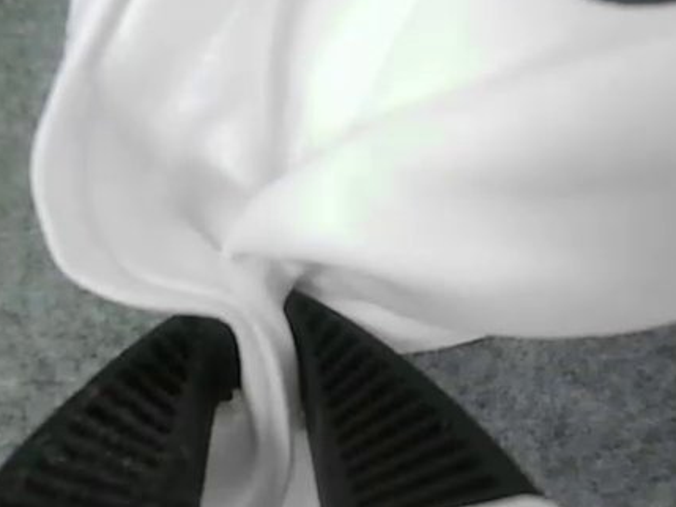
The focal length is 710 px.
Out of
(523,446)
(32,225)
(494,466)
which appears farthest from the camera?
(523,446)

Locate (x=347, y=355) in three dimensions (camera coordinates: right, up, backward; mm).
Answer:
(1, -15, -110)

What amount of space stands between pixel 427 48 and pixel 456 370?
0.055 metres

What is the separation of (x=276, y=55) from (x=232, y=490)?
7.6cm

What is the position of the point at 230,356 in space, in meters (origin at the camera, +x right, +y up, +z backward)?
(-0.017, -0.016, -0.114)

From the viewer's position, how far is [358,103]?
0.348ft

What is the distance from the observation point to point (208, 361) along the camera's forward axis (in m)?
0.107

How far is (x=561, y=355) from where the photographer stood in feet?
0.409

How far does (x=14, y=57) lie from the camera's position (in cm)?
10.1

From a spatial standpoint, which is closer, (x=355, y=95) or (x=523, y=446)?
(x=355, y=95)

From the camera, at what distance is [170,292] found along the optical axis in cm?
11.3

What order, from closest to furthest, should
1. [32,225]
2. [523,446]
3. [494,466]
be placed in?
[494,466]
[32,225]
[523,446]

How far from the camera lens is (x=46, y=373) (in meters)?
0.123

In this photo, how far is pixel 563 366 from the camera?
126mm

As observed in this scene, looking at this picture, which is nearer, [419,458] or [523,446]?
[419,458]

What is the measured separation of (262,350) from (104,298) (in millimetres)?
28

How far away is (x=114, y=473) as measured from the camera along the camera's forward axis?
0.086 meters

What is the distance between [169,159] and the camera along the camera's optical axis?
0.108m

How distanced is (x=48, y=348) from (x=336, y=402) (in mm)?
53

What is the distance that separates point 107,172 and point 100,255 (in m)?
0.013

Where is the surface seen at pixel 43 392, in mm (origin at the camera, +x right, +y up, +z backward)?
(-51, -24, -124)

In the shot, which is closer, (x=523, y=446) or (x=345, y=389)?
(x=345, y=389)

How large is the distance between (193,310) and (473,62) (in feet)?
0.188
